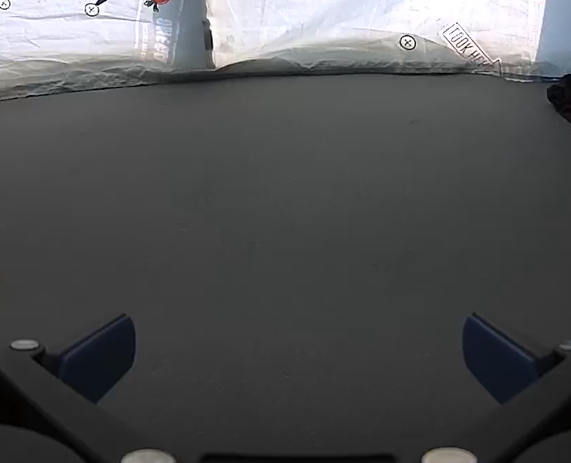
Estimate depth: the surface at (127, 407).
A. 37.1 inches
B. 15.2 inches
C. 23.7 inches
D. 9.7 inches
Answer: B
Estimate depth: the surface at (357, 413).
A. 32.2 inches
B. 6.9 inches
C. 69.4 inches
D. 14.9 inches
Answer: D
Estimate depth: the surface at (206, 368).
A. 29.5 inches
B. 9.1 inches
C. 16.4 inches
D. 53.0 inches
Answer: C
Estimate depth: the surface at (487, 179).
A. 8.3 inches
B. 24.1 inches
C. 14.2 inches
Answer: B
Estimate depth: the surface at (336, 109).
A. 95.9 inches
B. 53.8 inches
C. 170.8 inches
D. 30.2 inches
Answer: D
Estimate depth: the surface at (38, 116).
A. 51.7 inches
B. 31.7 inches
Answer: B
